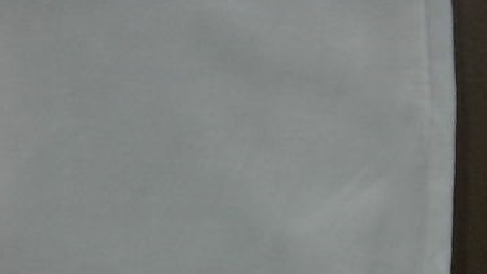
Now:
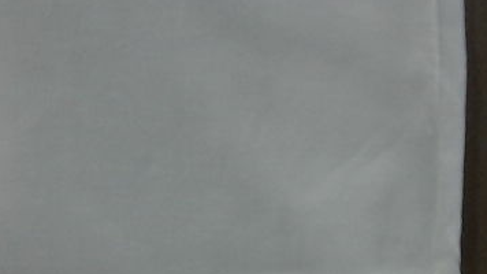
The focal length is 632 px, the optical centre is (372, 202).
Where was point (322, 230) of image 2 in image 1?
[315, 258]
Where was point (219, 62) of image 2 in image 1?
[215, 94]
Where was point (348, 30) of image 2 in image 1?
[340, 63]
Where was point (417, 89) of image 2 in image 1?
[408, 120]
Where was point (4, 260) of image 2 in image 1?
out of view
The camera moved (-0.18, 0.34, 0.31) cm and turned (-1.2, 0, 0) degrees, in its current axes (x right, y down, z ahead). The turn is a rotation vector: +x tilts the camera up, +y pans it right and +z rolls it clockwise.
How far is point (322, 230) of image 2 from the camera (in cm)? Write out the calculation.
In image 1: (315, 258)
Lens distortion: small
With the camera's turn undone = (315, 258) rotated by (1.2, 0, 0) degrees = (315, 245)
Disparity in y = 245 - 230 = 15 px
Pixels from centre = 245 - 202 = 43 px
Depth = (focal length * move down - pixels from centre * move ahead) / disparity = (632 * 0.34 - 43 * 0.31) / 15 = (214.88 - 13.33) / 15 = 201.55 / 15 = 13.4 cm
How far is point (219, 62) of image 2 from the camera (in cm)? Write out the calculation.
In image 1: (215, 94)
Lens distortion: small
With the camera's turn undone = (215, 94) rotated by (1.2, 0, 0) degrees = (214, 80)
Disparity in y = 80 - 62 = 18 px
Pixels from centre = 80 - 202 = -122 px
Depth = (focal length * move down - pixels from centre * move ahead) / disparity = (632 * 0.34 - (-122) * 0.31) / 18 = (214.88 - (-37.82)) / 18 = 252.7 / 18 = 14.0 cm
